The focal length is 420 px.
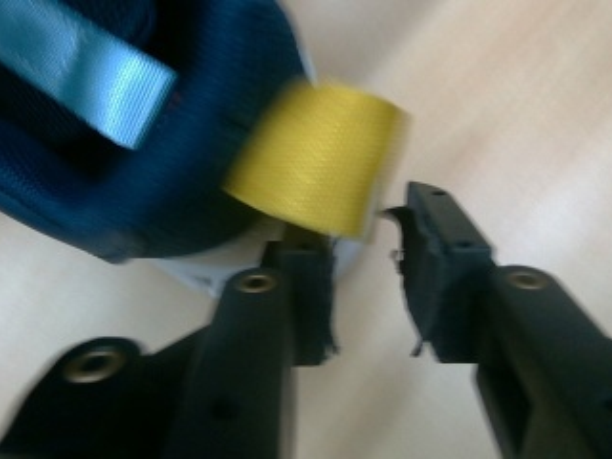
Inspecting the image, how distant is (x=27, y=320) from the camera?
6.55 inches

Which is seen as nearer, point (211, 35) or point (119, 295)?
point (211, 35)

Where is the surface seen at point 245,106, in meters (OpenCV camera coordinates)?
(-0.016, -0.032, 0.111)

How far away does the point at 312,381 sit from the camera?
0.153 meters

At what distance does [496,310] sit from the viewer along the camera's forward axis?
0.234 feet

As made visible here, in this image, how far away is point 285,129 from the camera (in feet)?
0.368

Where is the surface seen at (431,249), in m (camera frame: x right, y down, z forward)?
(0.026, 0.004, 0.085)

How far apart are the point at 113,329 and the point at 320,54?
138 millimetres

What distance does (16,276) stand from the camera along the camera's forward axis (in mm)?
170

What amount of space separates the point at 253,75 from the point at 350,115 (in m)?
0.027

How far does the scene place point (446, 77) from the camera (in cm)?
17.0

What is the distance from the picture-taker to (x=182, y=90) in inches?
4.17

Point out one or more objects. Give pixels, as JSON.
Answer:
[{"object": "navy-lined shoe", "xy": [79, 134]}]

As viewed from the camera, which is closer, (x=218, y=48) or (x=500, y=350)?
(x=500, y=350)

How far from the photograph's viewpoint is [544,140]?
0.529 ft

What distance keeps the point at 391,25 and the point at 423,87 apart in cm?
3.1
